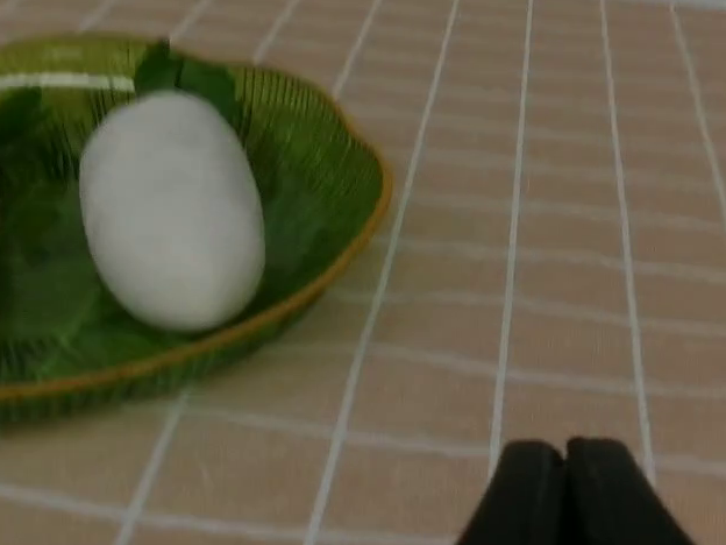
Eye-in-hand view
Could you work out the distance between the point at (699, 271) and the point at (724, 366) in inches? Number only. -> 2.5
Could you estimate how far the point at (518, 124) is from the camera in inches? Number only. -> 20.7
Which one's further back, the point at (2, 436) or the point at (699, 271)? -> point at (699, 271)
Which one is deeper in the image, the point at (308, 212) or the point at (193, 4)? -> point at (193, 4)
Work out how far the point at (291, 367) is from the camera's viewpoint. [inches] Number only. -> 14.4
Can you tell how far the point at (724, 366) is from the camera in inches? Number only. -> 14.6
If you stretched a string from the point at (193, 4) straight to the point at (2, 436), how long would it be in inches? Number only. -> 14.4
